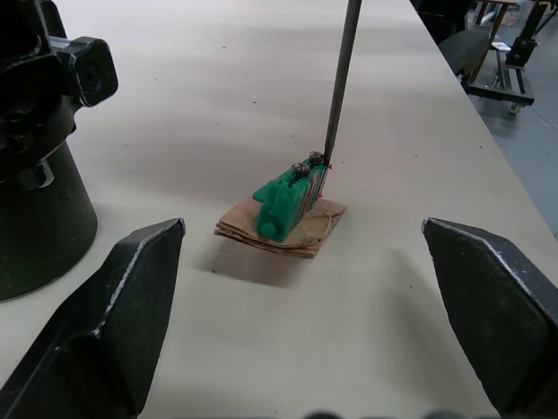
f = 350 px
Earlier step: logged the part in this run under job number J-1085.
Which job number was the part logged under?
The part was logged under job number J-1085.
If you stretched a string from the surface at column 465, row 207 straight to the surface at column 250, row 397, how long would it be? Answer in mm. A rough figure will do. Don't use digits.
one hundred four millimetres
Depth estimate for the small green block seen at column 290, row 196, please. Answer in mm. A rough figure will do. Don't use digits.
ninety-four millimetres
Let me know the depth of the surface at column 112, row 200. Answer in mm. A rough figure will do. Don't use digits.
one hundred twenty-eight millimetres
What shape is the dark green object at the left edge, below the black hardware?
Roughly cylindrical
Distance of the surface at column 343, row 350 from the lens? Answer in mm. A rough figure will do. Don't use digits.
ninety millimetres
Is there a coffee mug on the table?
No, no mug.
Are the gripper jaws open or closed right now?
Open
